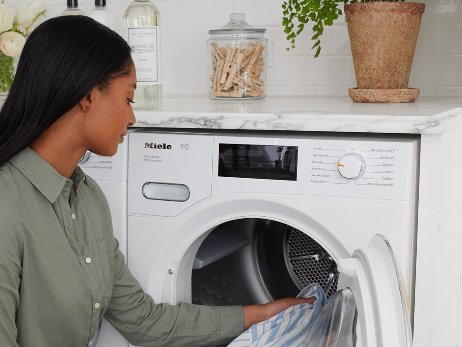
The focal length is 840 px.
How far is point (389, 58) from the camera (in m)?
1.927
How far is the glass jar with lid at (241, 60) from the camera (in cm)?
215.8
